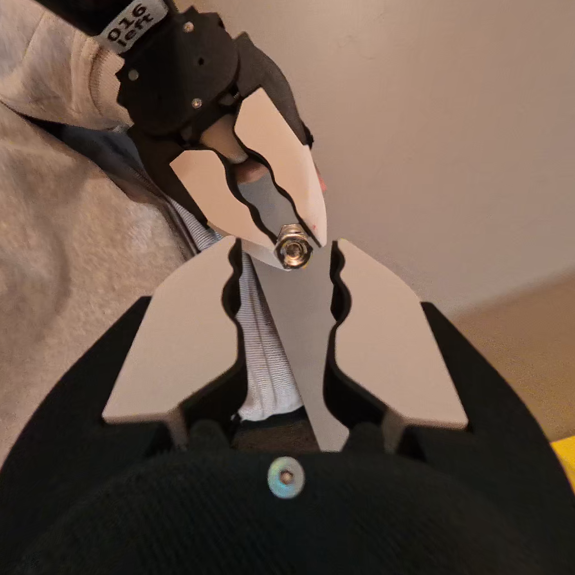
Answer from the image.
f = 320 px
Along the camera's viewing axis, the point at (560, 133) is 27 cm out.
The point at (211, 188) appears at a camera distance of 18 cm.
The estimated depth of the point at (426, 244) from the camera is 30 cm.
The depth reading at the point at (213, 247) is 12 cm.
